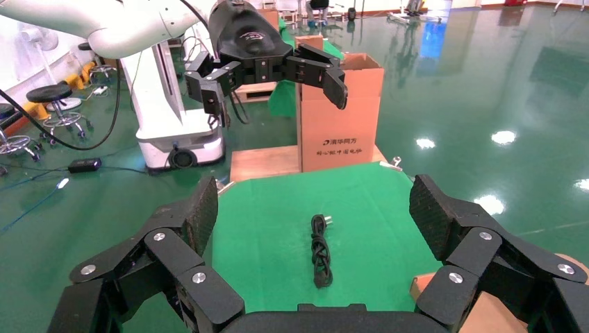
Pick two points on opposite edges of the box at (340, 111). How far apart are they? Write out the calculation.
Actual size ≈ 41.2 cm
Edges: (297, 113), (378, 111)
Size in the image = sqrt((378 - 297)^2 + (113 - 111)^2) = 81 px
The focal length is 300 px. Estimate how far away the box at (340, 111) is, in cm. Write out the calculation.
Distance = focal length * actual size / size in the image = 300 * 41.2 / 81 = 152.6 cm
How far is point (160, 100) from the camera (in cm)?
212.1
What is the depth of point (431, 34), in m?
4.594
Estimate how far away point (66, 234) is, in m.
1.819
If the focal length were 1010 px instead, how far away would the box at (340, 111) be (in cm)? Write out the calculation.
Distance = focal length * actual size / size in the image = 1010 * 41.2 / 81 = 513.7 cm
